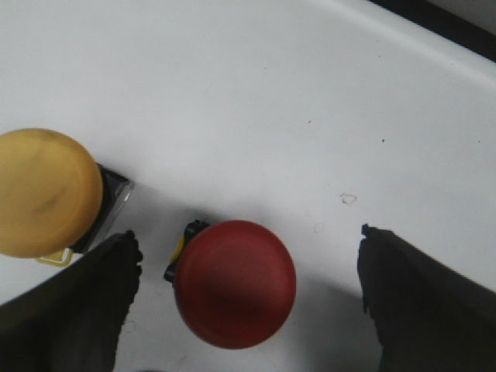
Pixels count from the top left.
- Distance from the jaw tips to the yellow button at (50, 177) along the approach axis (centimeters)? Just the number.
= 0.9
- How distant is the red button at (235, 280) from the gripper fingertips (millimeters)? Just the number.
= 5
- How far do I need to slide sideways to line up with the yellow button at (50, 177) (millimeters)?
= 58 to the left
